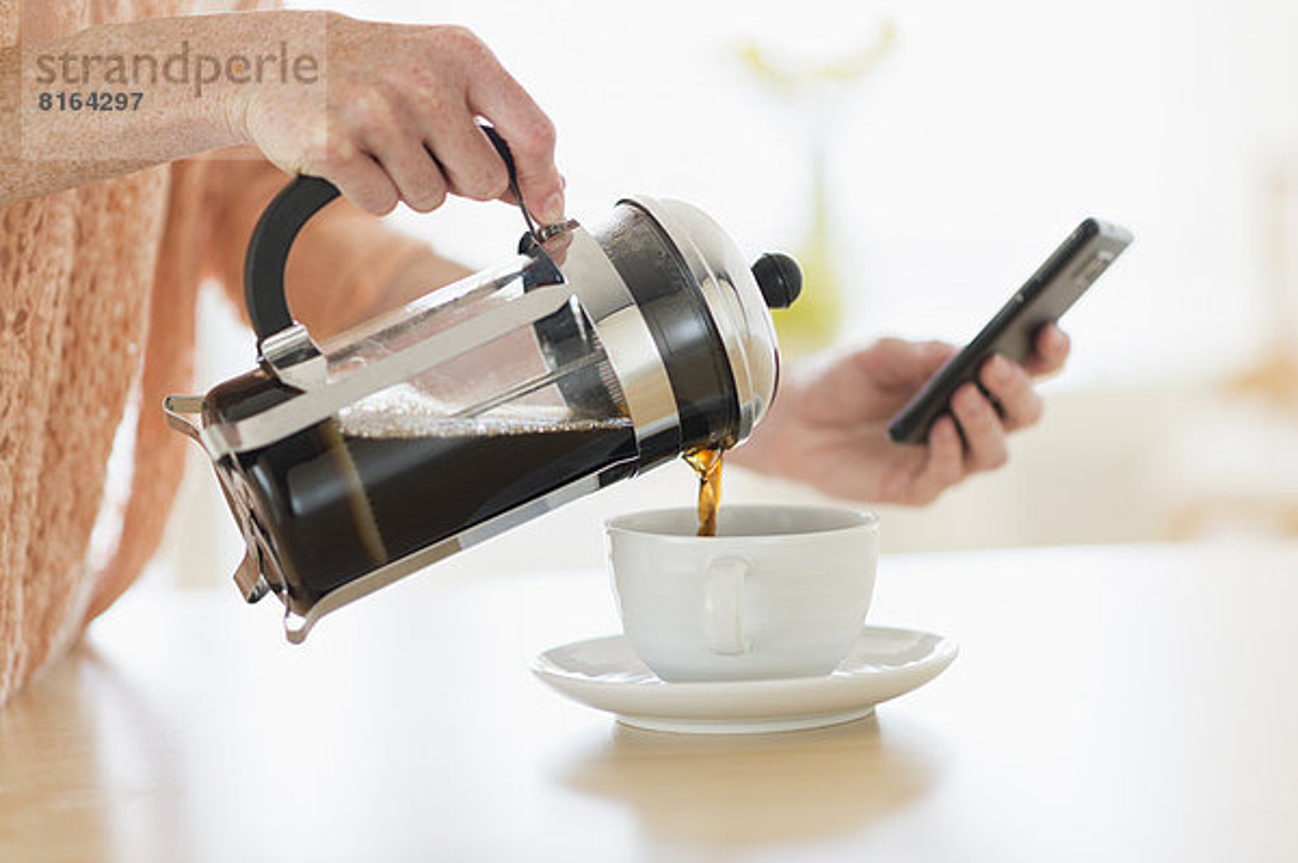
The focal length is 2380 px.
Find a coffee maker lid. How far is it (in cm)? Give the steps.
Position in the image: (732, 299)
Edges: (689, 204), (773, 396)
Size in the image = √((773 − 689)² + (396 − 204)²) = 210 px
Actual size ≈ 7.5 cm
Distance from the camera = focal length × actual size ÷ size in the image = 2380 × 7.5 ÷ 210 = 85.0 cm
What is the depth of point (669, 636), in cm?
86.4
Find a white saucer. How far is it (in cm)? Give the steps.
Position in the image: (745, 701)
Edges: (537, 675), (952, 658)
Size in the image = √((952 − 537)² + (675 − 658)²) = 415 px
Actual size ≈ 14.8 cm
Distance from the camera = focal length × actual size ÷ size in the image = 2380 × 14.8 ÷ 415 = 84.9 cm
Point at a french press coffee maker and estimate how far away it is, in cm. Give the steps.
Position in the image: (481, 394)
Edges: (221, 485), (797, 277)
Size in the image = √((797 − 221)² + (485 − 277)²) = 612 px
Actual size ≈ 21.3 cm
Distance from the camera = focal length × actual size ÷ size in the image = 2380 × 21.3 ÷ 612 = 82.8 cm
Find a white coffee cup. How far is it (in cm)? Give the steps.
Position in the image: (743, 589)
Edges: (615, 593), (872, 582)
Size in the image = √((872 − 615)² + (593 − 582)²) = 257 px
Actual size ≈ 9.3 cm
Distance from the camera = focal length × actual size ÷ size in the image = 2380 × 9.3 ÷ 257 = 86.1 cm
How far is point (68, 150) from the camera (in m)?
0.883
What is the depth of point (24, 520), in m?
0.997
